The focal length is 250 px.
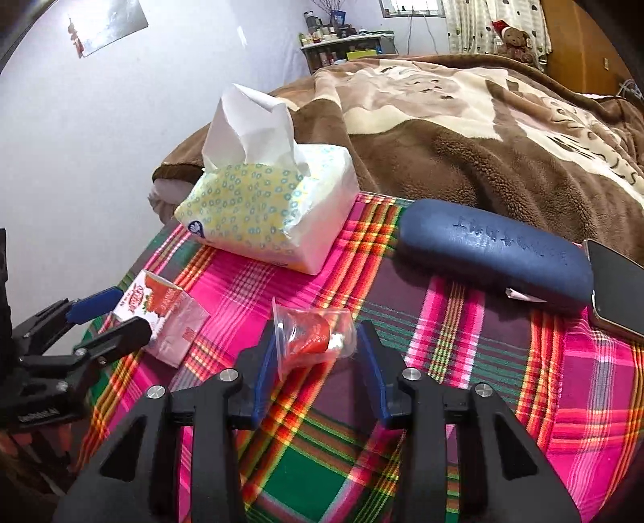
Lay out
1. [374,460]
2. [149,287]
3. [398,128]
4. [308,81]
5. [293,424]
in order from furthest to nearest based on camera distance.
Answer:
[308,81] → [398,128] → [149,287] → [293,424] → [374,460]

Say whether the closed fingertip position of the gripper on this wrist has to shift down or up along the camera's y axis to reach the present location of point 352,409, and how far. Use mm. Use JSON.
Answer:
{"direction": "down", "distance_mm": 37}

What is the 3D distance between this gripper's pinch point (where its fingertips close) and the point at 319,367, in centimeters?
2.0

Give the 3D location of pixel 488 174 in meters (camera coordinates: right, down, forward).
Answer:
(0.200, -0.108, 0.222)

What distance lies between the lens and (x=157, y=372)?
0.152m

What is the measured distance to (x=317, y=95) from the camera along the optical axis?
0.471 m

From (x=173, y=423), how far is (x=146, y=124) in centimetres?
132.5

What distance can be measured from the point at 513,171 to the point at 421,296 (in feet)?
0.769

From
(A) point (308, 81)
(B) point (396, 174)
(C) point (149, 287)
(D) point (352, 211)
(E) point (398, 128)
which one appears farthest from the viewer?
(A) point (308, 81)

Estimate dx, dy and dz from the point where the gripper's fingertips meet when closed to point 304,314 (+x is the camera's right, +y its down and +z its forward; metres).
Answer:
(-0.007, -0.013, -0.003)

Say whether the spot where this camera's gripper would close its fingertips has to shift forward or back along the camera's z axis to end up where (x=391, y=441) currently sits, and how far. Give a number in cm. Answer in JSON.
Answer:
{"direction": "back", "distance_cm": 3.3}

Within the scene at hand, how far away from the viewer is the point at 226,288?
18.6 centimetres

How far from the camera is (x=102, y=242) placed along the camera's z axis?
0.829 meters

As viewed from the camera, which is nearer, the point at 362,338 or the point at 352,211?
the point at 362,338

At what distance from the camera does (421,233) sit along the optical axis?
5.54 inches

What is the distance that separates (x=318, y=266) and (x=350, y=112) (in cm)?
44.1

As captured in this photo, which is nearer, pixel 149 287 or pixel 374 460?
pixel 374 460

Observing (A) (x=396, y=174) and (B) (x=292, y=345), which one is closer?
(B) (x=292, y=345)

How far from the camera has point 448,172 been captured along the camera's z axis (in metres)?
0.257

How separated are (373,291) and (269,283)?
7.4 centimetres

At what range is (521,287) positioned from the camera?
4.19 inches

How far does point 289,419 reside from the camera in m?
0.116

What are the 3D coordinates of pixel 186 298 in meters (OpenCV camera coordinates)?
(-0.086, 0.020, 0.149)

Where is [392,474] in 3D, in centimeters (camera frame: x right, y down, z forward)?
(3.7, 10.0, 8.5)

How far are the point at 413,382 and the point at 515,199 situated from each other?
26.5 centimetres

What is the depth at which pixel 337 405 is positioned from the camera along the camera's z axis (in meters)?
0.116

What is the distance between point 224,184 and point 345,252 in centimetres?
10.5
